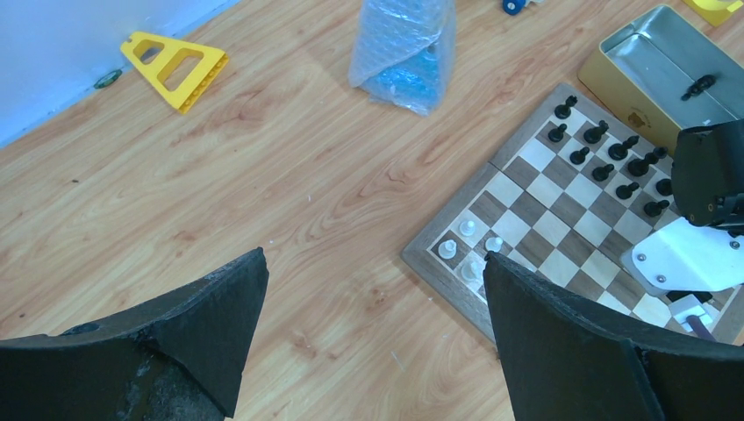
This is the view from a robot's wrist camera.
The arm's lateral step to align the jaws with the white pawn @ (447,247) is 7.1 cm to the right.
I need to move sideways to line up with the board @ (533,199), and the move is 16.5 cm to the right.
The remaining forward travel before the fingers are even with the black pawn @ (618,149) is 23.3 cm.
Seen from the wrist camera, the black pawn @ (618,149) is offset from the fingertips by 26.2 cm to the right.
